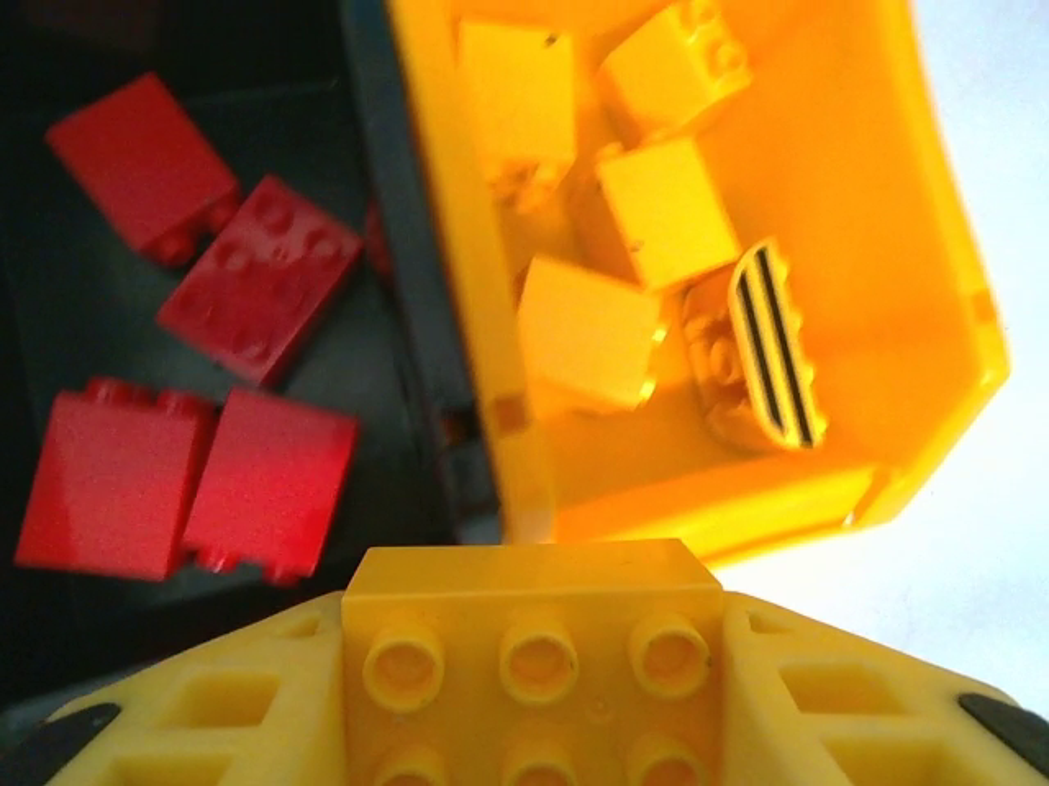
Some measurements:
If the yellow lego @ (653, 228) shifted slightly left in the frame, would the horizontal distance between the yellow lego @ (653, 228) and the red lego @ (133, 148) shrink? Yes
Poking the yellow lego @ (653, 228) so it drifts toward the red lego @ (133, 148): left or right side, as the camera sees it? Right
